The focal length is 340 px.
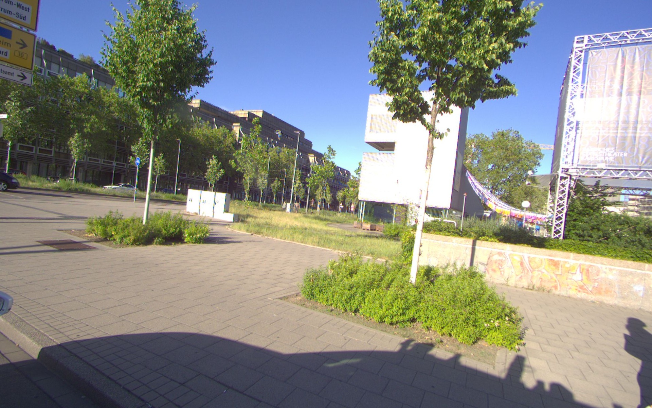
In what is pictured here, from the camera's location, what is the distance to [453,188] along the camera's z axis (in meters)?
31.7

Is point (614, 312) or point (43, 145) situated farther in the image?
point (43, 145)

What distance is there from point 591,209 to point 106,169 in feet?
241

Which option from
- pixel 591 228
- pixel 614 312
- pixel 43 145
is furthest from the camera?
pixel 43 145

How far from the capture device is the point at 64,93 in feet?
189

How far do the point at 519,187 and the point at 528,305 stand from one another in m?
69.3

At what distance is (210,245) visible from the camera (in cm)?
869

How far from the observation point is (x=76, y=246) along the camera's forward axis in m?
6.88

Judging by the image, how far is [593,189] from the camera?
14.4 meters

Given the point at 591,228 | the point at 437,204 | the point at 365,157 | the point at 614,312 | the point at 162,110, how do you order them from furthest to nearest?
the point at 365,157, the point at 437,204, the point at 591,228, the point at 162,110, the point at 614,312

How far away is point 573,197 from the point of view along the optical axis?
48.1ft

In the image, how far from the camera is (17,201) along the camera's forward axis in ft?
51.2

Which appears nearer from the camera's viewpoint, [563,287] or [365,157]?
[563,287]

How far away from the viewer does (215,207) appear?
1906 centimetres

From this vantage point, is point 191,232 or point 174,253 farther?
point 191,232

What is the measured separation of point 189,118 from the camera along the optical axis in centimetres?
904

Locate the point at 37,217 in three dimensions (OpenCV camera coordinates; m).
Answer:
(-9.37, 0.12, 10.82)

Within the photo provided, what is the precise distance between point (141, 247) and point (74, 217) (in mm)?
6370

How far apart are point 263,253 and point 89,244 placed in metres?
3.71

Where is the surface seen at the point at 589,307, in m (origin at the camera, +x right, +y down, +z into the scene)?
(5.11, 1.77, 6.54)

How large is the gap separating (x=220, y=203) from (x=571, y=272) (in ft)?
53.5

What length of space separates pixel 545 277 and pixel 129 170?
230 feet

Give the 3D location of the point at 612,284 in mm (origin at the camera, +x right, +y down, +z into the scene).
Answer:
(5935, 1427, 6981)
